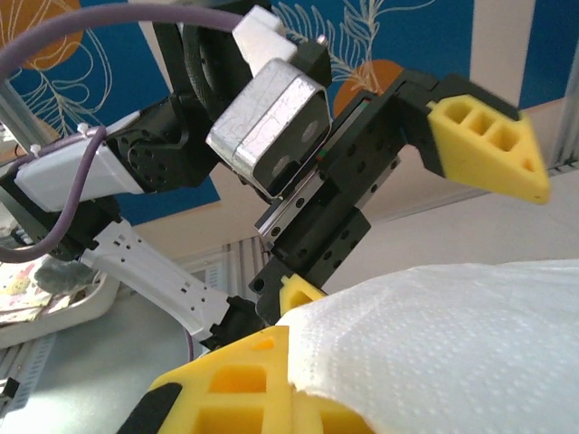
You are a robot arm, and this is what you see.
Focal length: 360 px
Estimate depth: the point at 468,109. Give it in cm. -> 16.5 centimeters
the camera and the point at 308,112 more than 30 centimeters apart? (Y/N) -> N
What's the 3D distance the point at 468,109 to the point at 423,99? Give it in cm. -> 2.1 centimeters
